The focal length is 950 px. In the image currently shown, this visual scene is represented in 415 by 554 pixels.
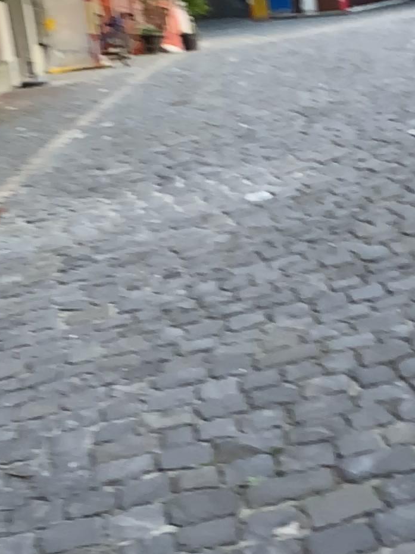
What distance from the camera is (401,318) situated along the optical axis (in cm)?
308

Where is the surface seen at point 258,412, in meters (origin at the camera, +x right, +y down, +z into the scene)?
(0.14, 0.38, 2.69)

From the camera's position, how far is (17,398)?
3111 mm

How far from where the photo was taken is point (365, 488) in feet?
7.32

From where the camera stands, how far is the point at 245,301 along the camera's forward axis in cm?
351

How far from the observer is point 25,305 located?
157 inches

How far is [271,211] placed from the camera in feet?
15.0

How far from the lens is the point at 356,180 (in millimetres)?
4782

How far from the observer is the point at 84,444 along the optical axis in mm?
2731

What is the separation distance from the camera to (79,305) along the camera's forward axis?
385 cm
